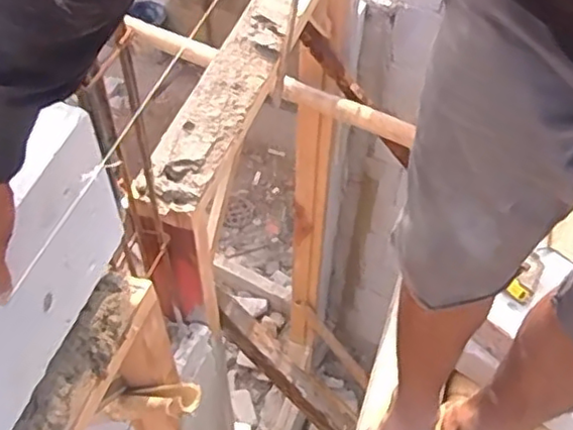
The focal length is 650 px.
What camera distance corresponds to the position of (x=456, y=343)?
83.8cm

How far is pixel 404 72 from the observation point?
76.44 inches

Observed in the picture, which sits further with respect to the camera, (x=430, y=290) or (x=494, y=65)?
(x=430, y=290)

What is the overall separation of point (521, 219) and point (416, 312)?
0.264 meters

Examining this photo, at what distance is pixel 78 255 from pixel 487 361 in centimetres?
68.3

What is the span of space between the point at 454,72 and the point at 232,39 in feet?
2.066

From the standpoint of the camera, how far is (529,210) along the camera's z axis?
1.986 ft

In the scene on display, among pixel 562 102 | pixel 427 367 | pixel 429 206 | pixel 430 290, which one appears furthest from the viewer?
pixel 427 367

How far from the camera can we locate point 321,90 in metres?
1.723

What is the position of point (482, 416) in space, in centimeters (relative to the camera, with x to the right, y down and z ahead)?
(27.2, 27.9, 90.0)

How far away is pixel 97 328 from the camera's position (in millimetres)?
720

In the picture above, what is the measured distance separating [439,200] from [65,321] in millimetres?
398

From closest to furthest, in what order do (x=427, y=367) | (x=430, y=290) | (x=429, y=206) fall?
(x=429, y=206)
(x=430, y=290)
(x=427, y=367)

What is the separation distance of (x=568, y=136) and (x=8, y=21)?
1.337 feet

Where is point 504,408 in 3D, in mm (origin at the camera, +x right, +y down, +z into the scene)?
(291, 258, 866)

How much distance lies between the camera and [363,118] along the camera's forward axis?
1.627m

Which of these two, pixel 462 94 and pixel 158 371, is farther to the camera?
pixel 158 371

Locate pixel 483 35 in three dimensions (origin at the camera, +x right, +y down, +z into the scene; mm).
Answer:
(150, -136, 499)

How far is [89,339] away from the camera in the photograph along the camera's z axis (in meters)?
0.711

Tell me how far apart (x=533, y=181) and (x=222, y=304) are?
713 mm

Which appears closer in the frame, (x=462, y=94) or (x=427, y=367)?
(x=462, y=94)

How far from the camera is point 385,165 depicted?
89.34 inches

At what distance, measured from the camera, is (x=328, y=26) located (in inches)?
60.27
